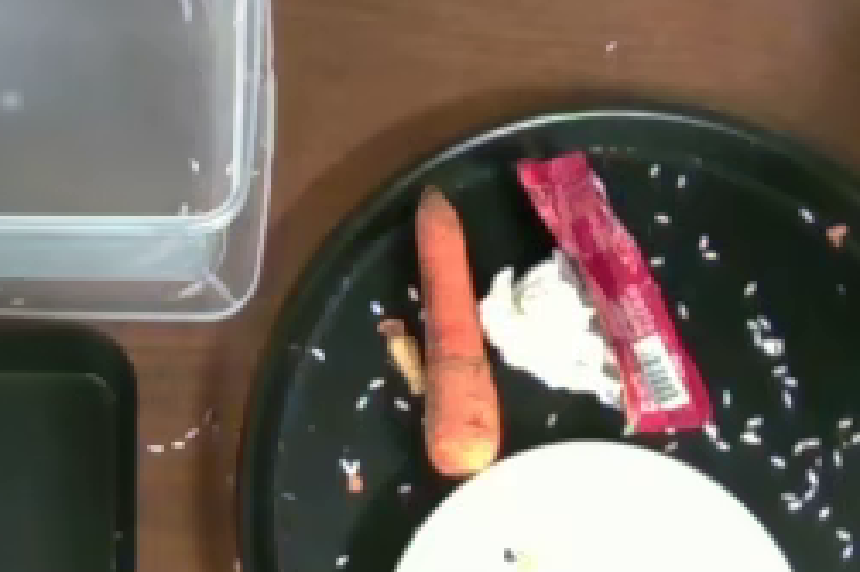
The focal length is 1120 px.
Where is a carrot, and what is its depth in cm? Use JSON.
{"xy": [464, 392], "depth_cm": 45.6}
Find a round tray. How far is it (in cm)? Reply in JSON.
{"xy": [731, 203], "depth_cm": 52.4}
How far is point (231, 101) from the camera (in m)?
0.458
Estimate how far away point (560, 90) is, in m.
0.531
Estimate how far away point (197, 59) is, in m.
0.502
